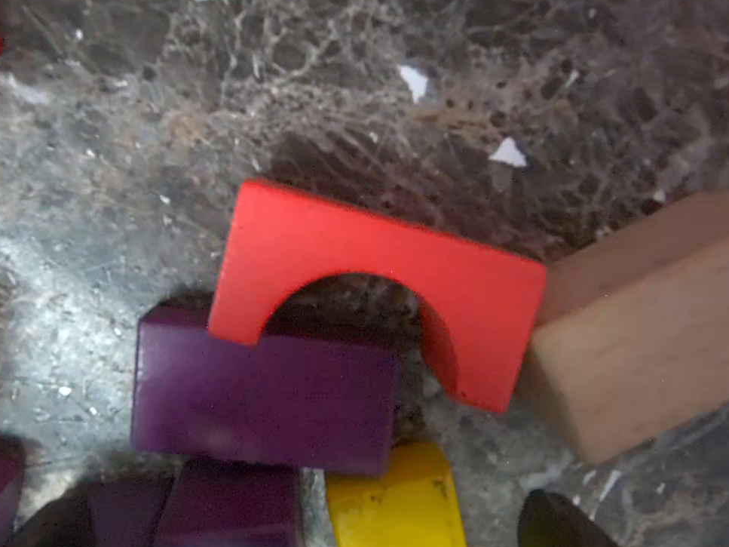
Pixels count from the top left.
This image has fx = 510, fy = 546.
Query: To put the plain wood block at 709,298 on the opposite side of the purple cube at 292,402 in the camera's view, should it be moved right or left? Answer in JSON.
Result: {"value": "left"}
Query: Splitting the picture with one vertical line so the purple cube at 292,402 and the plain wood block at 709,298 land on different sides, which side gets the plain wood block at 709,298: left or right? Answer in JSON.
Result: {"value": "right"}
